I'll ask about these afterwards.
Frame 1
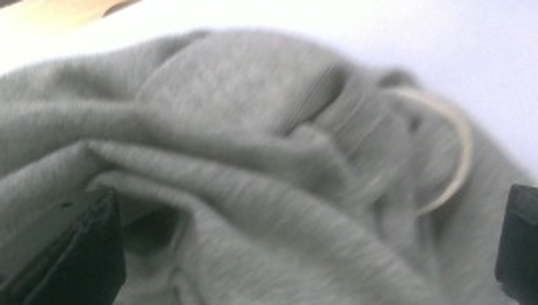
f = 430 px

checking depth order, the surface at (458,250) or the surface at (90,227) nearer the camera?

surface at (90,227)

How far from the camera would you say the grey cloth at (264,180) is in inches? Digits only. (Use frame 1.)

3.1

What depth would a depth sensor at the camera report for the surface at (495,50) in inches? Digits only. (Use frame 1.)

10.1

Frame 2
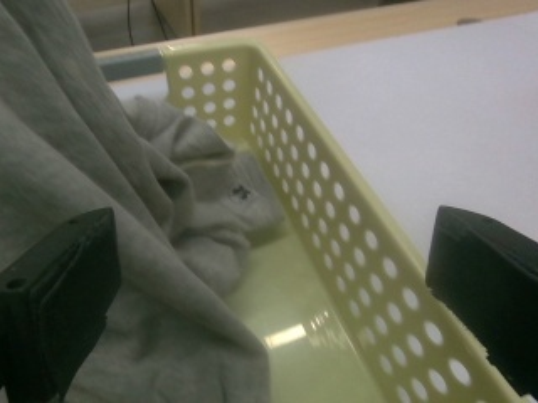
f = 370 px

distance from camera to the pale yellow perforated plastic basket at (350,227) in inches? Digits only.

7.5

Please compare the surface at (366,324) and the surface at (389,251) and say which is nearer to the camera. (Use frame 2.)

surface at (389,251)

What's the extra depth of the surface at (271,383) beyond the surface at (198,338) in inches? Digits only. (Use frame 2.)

1.2

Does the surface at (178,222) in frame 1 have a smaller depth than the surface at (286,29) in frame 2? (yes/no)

yes

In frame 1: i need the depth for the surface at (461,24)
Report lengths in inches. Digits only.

10.8

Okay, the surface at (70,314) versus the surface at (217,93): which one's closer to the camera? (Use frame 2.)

surface at (70,314)

